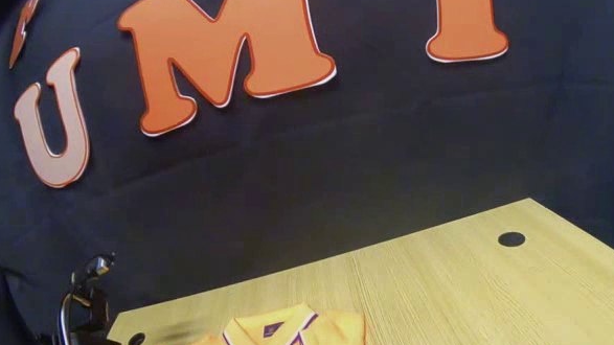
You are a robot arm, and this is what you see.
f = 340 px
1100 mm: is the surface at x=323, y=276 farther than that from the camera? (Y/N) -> N
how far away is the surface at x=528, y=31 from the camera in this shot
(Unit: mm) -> 481 mm
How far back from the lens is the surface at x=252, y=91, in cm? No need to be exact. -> 54 cm
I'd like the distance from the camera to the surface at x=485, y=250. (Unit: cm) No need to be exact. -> 51 cm
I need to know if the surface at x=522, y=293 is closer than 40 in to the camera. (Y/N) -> Y
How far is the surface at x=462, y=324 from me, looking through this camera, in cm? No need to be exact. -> 36 cm
